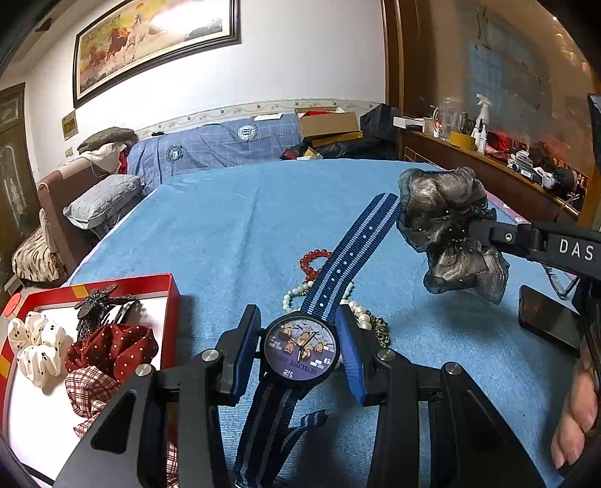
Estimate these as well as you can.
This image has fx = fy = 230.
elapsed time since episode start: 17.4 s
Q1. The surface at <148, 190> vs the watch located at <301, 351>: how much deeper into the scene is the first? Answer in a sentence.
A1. The additional distance from the camera to the surface at <148, 190>, beyond the watch located at <301, 351>, is 1.366 m.

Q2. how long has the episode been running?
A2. It's been running for 17.4 s.

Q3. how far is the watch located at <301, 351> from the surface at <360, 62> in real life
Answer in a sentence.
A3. A string stretched from the surface at <360, 62> to the watch located at <301, 351> would measure 2.050 m.

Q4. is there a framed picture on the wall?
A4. Yes, there's a framed picture up on the wall.

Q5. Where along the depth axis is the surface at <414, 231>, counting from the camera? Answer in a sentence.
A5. From the lens, the surface at <414, 231> is about 0.128 m away.

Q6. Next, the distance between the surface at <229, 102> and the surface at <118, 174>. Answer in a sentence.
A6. The 3D distance between the surface at <229, 102> and the surface at <118, 174> comes to 1.051 m.

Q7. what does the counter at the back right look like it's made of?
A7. It looks like wood.

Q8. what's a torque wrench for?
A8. It tightens a bolt or nut to a set torque.

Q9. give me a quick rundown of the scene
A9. A black gripper is holding a striped-strap item over a table with a blue cover, and another gripper on the right holds a dark scrunched-up piece. A red-edged tray with hair accessories is on the left, with beaded bracelets and a phone also on the table. Behind it are a sofa, a cluttered wooden counter and a framed picture on the wall.

